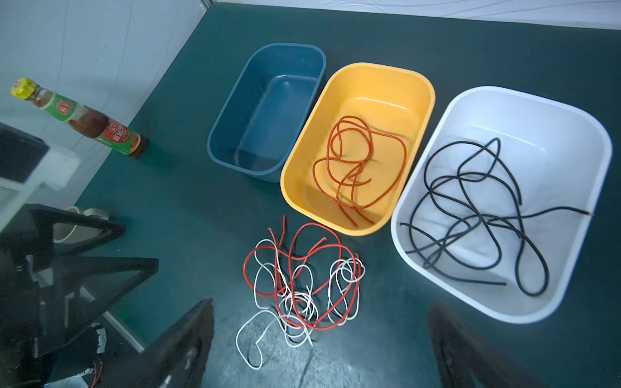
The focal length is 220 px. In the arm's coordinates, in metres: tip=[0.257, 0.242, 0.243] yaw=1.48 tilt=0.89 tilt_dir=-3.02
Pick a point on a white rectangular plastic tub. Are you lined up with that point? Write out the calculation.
White rectangular plastic tub: pixel (557, 147)
Where the gripper would land, going straight down: (358, 297)
Error right in the picture ≈ 0.269 m
Error up in the picture ≈ 0.170 m
Picture right, in the arm's axes = (cos(yaw), sin(yaw)) = (cos(1.48), sin(1.48)) = (0.091, 0.996)
Picture up, in the arm's axes = (-sin(yaw), cos(yaw)) = (-0.996, 0.091)
Move = error right · picture right + error up · picture up = 0.269 · (0.091, 0.996) + 0.170 · (-0.996, 0.091) = (-0.145, 0.283) m
Target = tip + move = (0.257, 0.242) + (-0.145, 0.283) = (0.112, 0.525) m
Length of the move = √((-0.145)² + 0.283²) = 0.318 m
Lined up (within 0.02 m)? 0.318 ≥ 0.02, so no
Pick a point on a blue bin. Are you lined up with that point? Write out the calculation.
Blue bin: pixel (262, 117)
Where the gripper would land, going straight down: (358, 297)
Error right in the picture ≈ -0.176 m
Error up in the picture ≈ 0.316 m
Picture right, in the arm's axes = (cos(yaw), sin(yaw)) = (cos(1.48), sin(1.48)) = (0.091, 0.996)
Picture up, in the arm's axes = (-sin(yaw), cos(yaw)) = (-0.996, 0.091)
Move = error right · picture right + error up · picture up = -0.176 · (0.091, 0.996) + 0.316 · (-0.996, 0.091) = (-0.331, -0.147) m
Target = tip + move = (0.257, 0.242) + (-0.331, -0.147) = (-0.074, 0.095) m
Length of the move = √((-0.331)² + (-0.147)²) = 0.362 m
Lined up (within 0.02 m)? 0.362 ≥ 0.02, so no
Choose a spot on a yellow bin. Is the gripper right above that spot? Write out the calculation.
Yellow bin: pixel (386, 94)
Where the gripper would land, going straight down: (358, 297)
Error right in the picture ≈ 0.071 m
Error up in the picture ≈ 0.307 m
Picture right, in the arm's axes = (cos(yaw), sin(yaw)) = (cos(1.48), sin(1.48)) = (0.091, 0.996)
Picture up, in the arm's axes = (-sin(yaw), cos(yaw)) = (-0.996, 0.091)
Move = error right · picture right + error up · picture up = 0.071 · (0.091, 0.996) + 0.307 · (-0.996, 0.091) = (-0.299, 0.099) m
Target = tip + move = (0.257, 0.242) + (-0.299, 0.099) = (-0.042, 0.341) m
Length of the move = √((-0.299)² + 0.099²) = 0.315 m
Lined up (within 0.02 m)? 0.315 ≥ 0.02, so no
